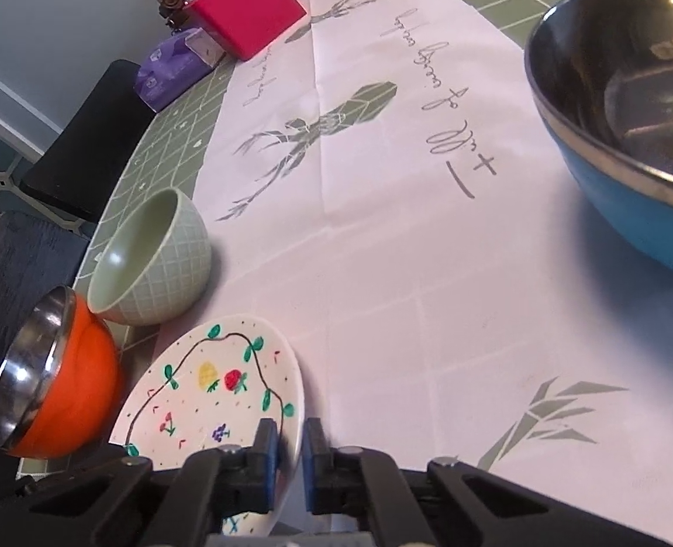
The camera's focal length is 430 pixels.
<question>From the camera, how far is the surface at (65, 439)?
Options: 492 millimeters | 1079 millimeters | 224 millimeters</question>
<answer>224 millimeters</answer>
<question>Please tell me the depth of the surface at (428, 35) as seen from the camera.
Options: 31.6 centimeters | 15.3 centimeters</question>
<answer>31.6 centimeters</answer>
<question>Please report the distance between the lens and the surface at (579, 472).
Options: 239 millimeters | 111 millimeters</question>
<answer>111 millimeters</answer>
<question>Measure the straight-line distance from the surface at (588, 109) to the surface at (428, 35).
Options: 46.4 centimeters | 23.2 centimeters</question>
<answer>23.2 centimeters</answer>
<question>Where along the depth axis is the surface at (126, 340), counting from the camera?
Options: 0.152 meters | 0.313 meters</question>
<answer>0.313 meters</answer>
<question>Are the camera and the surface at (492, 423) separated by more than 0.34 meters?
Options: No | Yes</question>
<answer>No</answer>
